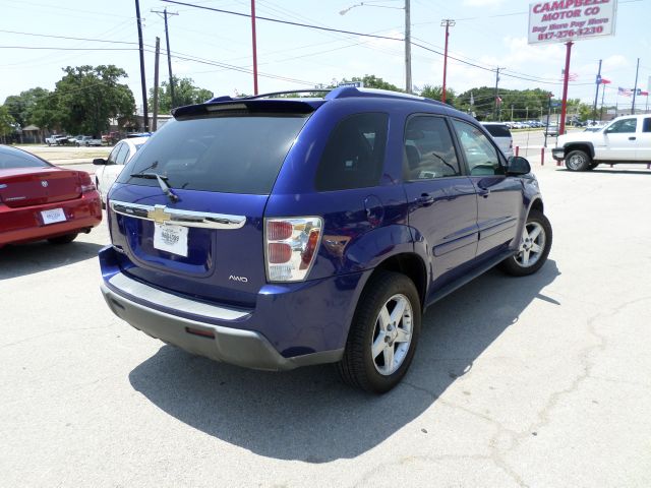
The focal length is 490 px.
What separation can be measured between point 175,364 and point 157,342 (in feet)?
1.43

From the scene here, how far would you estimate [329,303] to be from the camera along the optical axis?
8.07 feet

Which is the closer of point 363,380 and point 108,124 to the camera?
point 363,380

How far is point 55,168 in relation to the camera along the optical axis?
620 centimetres

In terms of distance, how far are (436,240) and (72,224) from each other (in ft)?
15.7

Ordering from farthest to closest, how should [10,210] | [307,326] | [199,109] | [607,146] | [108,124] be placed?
[108,124]
[607,146]
[10,210]
[199,109]
[307,326]

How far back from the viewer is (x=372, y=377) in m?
2.82

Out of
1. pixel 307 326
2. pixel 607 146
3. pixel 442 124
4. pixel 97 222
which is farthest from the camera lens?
pixel 607 146

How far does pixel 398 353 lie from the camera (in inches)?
122

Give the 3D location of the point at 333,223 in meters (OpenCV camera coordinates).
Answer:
(0.04, -0.10, 2.45)

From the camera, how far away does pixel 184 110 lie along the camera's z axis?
319cm

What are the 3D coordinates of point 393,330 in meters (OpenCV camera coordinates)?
(0.41, 0.53, 2.98)

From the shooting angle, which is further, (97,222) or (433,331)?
(97,222)

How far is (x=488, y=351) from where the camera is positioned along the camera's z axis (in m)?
3.55

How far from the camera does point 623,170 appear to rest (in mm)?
17438

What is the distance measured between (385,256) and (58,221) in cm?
476

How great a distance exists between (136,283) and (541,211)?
4247 mm

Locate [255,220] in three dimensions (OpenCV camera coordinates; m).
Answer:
(-0.33, -0.11, 2.33)

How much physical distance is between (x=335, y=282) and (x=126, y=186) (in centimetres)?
150

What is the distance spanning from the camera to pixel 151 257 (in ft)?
9.24

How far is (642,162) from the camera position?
15656mm

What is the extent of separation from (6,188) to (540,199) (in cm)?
587

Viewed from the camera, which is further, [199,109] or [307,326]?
[199,109]
